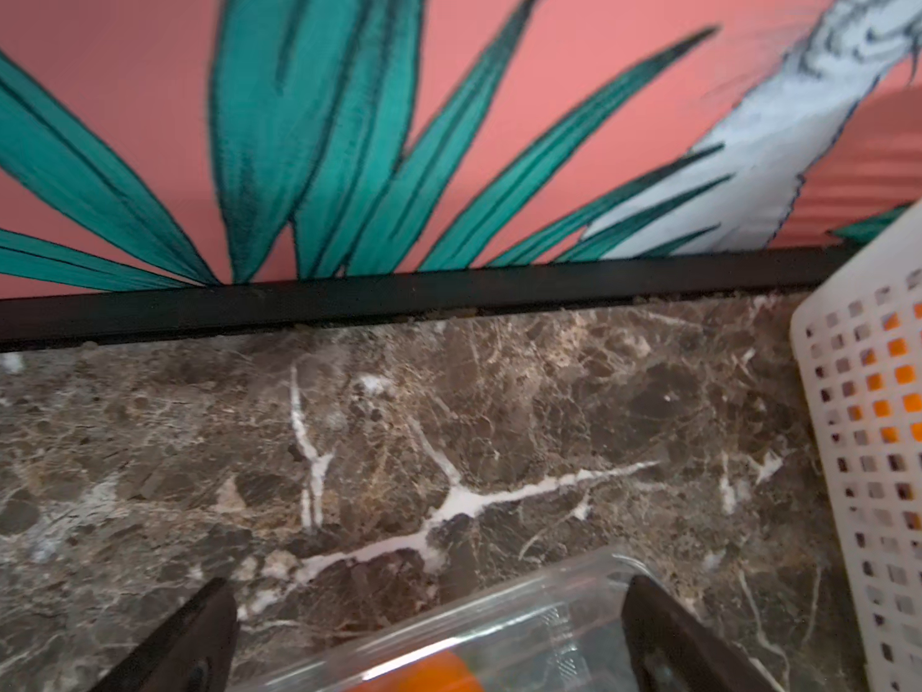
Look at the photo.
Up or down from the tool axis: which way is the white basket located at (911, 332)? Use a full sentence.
To aim directly at the white basket located at (911, 332), the end effector must shift, in its own frame, up.
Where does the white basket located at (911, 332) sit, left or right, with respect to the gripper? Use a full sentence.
The lateral correction needed for the white basket located at (911, 332) is to the right.
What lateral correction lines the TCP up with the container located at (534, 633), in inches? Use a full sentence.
The left-right offset of the container located at (534, 633) with respect to the end effector is 1.9 in right.
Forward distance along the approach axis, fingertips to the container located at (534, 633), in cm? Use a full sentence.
Measured along the approach axis, the fingertips are short of the container located at (534, 633) by 5.2 cm.
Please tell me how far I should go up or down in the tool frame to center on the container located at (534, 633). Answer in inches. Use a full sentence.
In the tool frame, the vertical correction needed to align with the container located at (534, 633) is 3.8 in down.
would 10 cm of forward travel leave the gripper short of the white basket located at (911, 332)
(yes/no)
No.
